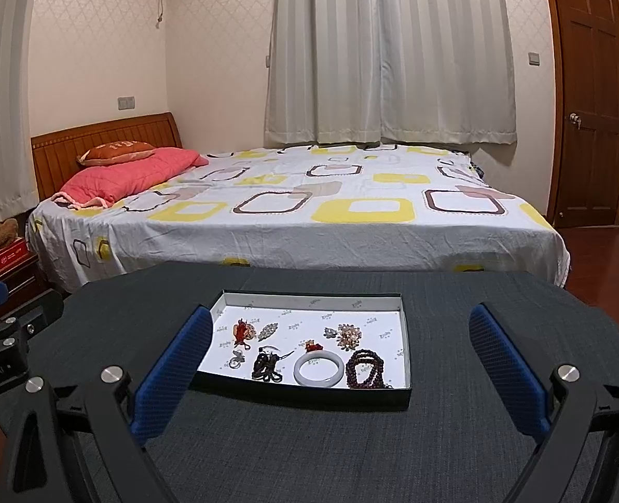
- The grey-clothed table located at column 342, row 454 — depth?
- Maybe 30.1 cm.
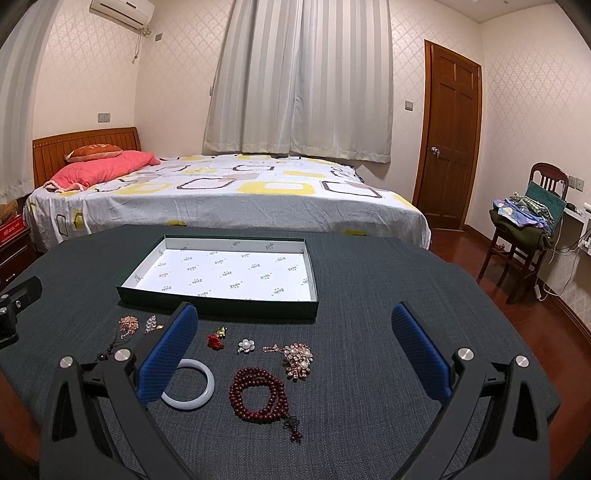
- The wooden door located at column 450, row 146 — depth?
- Maybe 185.2 cm.
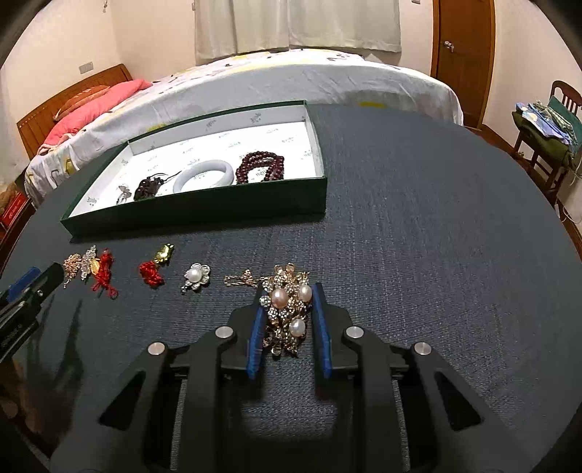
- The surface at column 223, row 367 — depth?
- Maybe 6.2 cm.
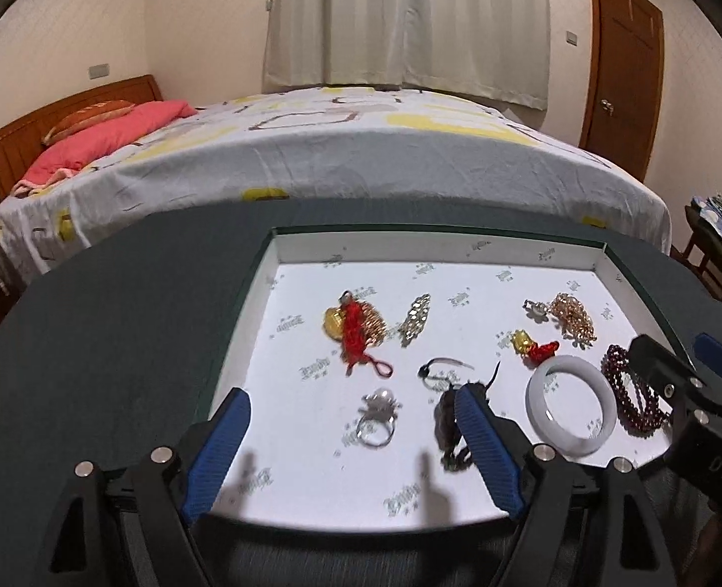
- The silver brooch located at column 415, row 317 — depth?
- Maybe 20.1 cm.
